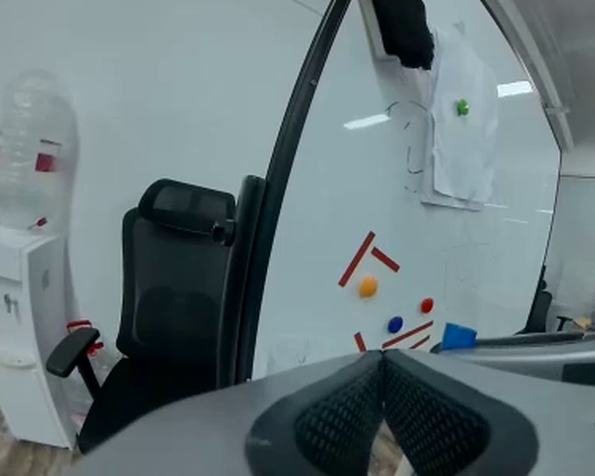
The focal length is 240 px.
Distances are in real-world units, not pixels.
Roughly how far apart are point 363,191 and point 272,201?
0.371 feet

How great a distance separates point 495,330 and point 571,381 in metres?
0.740

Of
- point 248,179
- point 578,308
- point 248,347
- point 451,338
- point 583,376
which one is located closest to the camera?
point 583,376

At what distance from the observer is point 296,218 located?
0.859 ft

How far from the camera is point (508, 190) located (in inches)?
17.14

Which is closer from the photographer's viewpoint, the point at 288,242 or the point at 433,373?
the point at 433,373

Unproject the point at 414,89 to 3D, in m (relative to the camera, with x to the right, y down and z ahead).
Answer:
(0.154, -0.217, 0.281)

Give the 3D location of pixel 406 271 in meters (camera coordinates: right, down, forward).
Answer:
(0.162, 0.053, 0.336)

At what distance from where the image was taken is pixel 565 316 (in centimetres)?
159.6

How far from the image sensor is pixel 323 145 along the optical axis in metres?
0.256

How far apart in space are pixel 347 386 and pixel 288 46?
1.211 meters

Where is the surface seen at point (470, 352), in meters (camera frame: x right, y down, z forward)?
(0.075, 0.055, 0.084)

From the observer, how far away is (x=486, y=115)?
34.8 cm

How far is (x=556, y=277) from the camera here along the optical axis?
1753 mm

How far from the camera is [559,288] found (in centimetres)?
170.6

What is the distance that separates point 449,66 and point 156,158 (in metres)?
1.081

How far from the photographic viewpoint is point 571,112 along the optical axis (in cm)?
151.6

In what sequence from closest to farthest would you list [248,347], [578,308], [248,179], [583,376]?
[583,376]
[248,179]
[248,347]
[578,308]

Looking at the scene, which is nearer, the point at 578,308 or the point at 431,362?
the point at 431,362

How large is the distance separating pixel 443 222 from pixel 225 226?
33.1cm

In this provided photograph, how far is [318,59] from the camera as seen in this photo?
231mm

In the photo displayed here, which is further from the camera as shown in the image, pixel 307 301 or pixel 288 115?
pixel 307 301

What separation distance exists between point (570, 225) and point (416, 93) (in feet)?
10.700
